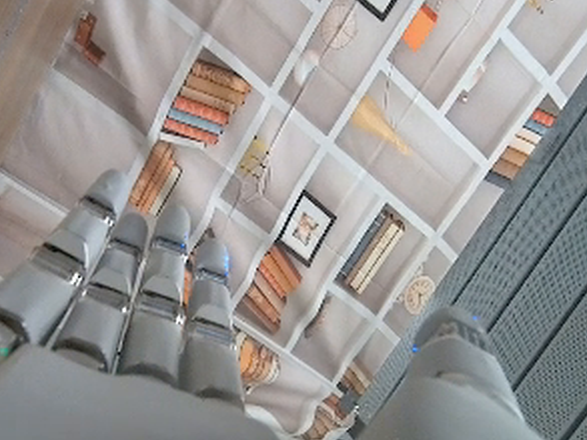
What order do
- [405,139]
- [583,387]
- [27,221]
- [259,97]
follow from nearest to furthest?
[27,221], [259,97], [405,139], [583,387]

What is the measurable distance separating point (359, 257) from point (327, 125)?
0.859 ft

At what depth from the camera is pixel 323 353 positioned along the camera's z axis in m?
1.011

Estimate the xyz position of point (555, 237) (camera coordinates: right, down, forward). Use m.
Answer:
(0.859, 0.070, 1.796)

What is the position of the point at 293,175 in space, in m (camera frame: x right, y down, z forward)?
(-0.008, -0.077, 0.892)

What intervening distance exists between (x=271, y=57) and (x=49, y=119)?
39.9cm

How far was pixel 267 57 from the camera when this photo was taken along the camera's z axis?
0.829 m

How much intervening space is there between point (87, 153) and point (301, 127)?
0.395 meters

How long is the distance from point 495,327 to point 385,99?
3.699 feet

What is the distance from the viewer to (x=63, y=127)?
0.715m

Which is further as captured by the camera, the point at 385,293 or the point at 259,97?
the point at 385,293

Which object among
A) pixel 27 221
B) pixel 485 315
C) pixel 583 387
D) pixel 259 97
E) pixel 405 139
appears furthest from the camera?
pixel 485 315

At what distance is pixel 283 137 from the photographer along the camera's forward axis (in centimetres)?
86.9

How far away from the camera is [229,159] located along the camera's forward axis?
0.840 meters

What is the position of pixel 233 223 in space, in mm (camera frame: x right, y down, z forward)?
(-121, 6, 869)

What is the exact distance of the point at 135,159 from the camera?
0.772 metres

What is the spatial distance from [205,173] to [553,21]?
2.278 ft

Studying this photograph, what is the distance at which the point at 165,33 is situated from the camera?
0.756m

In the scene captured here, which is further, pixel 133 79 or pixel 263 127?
pixel 263 127

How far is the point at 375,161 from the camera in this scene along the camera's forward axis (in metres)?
0.948

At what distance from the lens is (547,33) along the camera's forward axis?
1012 mm

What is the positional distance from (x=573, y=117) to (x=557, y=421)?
1.009m

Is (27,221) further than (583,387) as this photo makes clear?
No
